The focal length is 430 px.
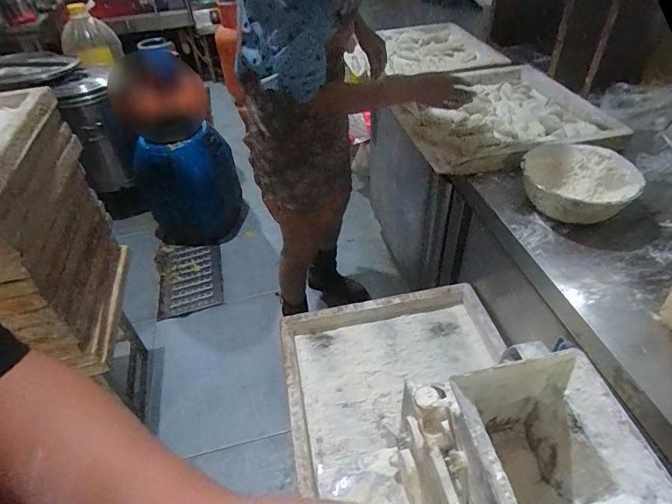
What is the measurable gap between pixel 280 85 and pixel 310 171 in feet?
0.953

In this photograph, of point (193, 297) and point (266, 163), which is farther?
point (193, 297)

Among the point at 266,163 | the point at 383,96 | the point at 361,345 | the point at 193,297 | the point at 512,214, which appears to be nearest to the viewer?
the point at 512,214

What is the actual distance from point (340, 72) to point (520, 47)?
653 millimetres

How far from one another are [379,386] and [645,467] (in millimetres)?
629

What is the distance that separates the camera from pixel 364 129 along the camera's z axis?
7.038 ft

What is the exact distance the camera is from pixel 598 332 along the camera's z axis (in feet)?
2.094

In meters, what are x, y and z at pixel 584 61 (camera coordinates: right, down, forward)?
(0.645, -0.495, 1.104)

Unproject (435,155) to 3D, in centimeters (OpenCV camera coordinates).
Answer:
(23.8, -23.1, 101.8)

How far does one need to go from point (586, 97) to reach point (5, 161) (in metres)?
1.329

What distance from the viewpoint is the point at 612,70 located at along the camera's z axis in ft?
3.506

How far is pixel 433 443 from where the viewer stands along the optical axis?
432 mm

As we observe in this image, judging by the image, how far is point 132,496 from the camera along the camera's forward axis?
0.199 metres

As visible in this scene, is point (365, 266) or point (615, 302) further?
point (365, 266)

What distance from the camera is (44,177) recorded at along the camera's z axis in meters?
1.043

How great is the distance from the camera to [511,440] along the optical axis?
43.0cm

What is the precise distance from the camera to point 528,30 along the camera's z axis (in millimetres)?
1358

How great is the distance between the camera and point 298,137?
114.3 cm

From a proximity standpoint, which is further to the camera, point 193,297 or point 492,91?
point 193,297

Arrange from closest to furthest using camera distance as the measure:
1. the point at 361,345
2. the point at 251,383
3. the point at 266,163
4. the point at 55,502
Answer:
1. the point at 55,502
2. the point at 361,345
3. the point at 266,163
4. the point at 251,383

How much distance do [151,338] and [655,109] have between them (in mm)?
1828

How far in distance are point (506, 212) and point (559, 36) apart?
0.669 m

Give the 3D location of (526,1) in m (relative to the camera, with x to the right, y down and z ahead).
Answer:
(0.587, -0.774, 1.313)
